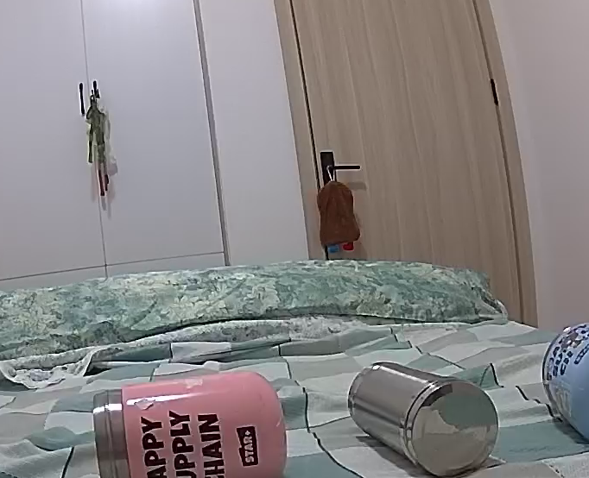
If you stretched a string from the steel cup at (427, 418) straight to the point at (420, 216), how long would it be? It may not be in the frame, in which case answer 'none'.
2.15 m
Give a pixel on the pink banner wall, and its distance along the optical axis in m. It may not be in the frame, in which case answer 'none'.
none
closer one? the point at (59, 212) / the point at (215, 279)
the point at (215, 279)
